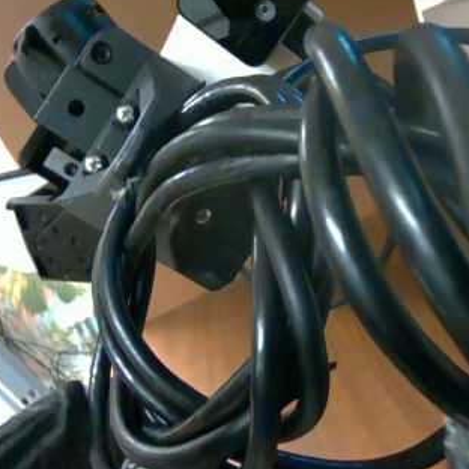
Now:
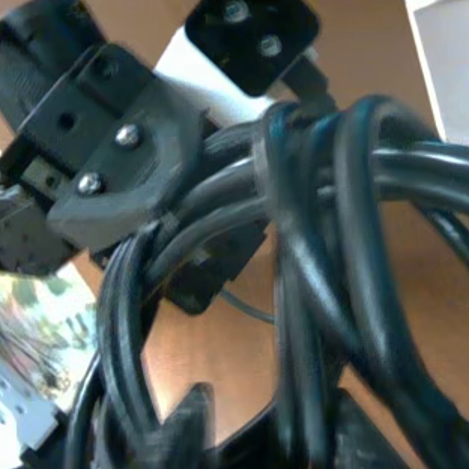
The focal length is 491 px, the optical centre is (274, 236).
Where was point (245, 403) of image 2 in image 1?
hidden
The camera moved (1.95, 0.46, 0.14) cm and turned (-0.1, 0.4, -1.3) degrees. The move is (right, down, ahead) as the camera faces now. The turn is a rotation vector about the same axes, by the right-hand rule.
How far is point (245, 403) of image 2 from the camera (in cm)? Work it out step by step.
Match in image 1: hidden, so can't triangulate
Depth ≈ 68.4 cm
